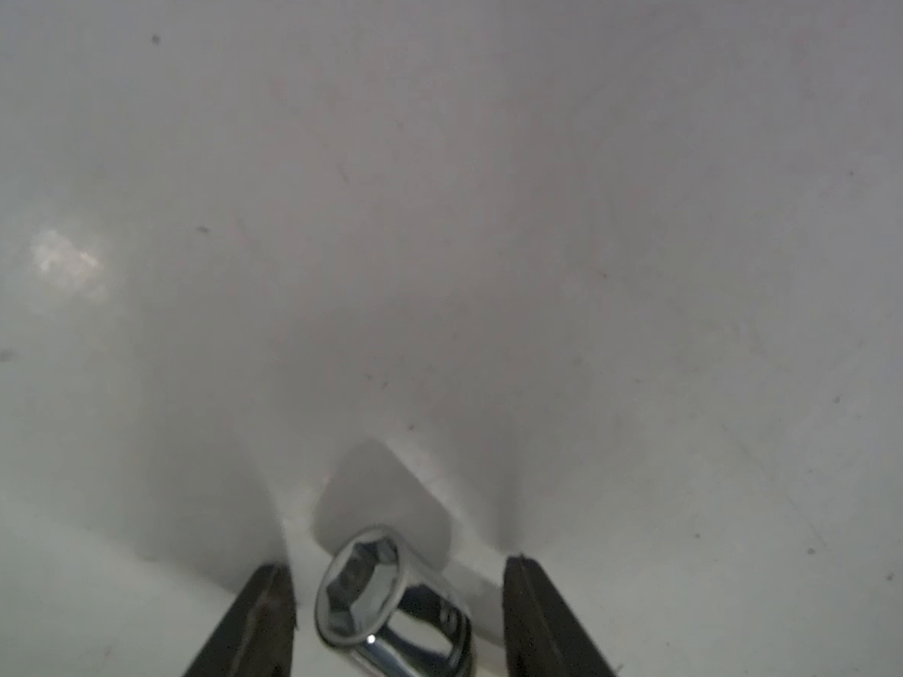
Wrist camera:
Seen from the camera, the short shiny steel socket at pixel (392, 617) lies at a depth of 0.085 m.
